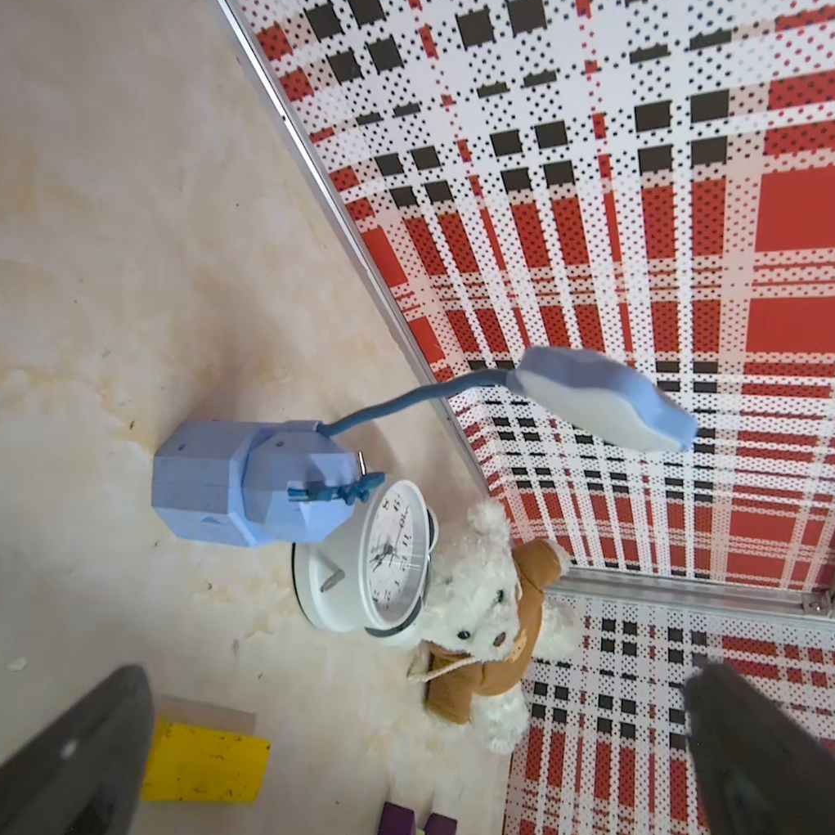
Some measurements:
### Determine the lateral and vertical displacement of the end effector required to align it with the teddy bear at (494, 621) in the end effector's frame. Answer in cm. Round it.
Right by 7 cm, down by 31 cm.

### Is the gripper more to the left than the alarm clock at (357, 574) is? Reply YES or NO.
NO.

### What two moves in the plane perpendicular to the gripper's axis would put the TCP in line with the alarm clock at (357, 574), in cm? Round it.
Left by 4 cm, down by 18 cm.

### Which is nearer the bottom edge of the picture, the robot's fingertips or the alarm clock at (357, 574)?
The robot's fingertips.

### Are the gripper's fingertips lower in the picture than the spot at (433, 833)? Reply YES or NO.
NO.

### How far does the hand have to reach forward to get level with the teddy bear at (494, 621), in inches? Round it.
~11 in.

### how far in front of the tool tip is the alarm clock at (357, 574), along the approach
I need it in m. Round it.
~0.21 m.

